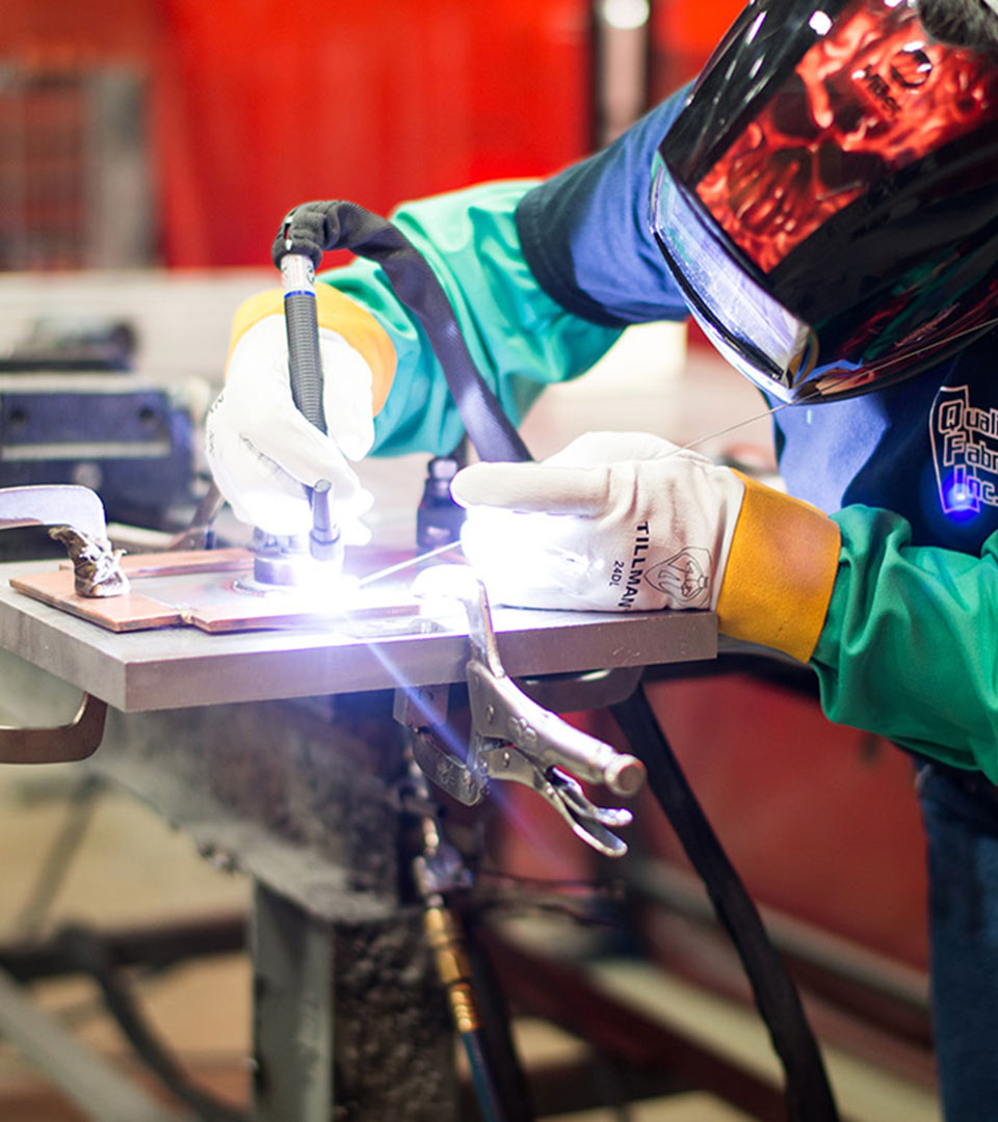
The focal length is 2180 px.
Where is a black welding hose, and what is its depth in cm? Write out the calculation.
Pixel: (416, 296)
Edges: (317, 202), (530, 456)
Apparent span = sqrt((530 - 317)**2 + (456 - 202)**2) = 331 px
True span ~ 18.9 cm
Depth = focal length * true span / apparent span = 2180 * 18.9 / 331 = 124.5 cm
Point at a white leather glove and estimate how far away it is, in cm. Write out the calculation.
Pixel: (602, 527)
Edges: (465, 527), (734, 524)
Apparent span = sqrt((734 - 465)**2 + (527 - 524)**2) = 269 px
True span ~ 13.8 cm
Depth = focal length * true span / apparent span = 2180 * 13.8 / 269 = 111.8 cm
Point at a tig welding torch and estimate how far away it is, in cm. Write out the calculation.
Pixel: (307, 376)
Edges: (290, 214), (331, 561)
Apparent span = sqrt((331 - 290)**2 + (561 - 214)**2) = 349 px
True span ~ 18.3 cm
Depth = focal length * true span / apparent span = 2180 * 18.3 / 349 = 114.3 cm
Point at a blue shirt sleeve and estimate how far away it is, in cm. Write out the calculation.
Pixel: (604, 232)
Edges: (593, 321), (658, 106)
Apparent span = sqrt((658 - 593)**2 + (321 - 106)**2) = 225 px
True span ~ 14.4 cm
Depth = focal length * true span / apparent span = 2180 * 14.4 / 225 = 139.5 cm
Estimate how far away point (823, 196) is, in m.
1.079
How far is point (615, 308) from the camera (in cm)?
143.9
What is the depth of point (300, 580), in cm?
115.3
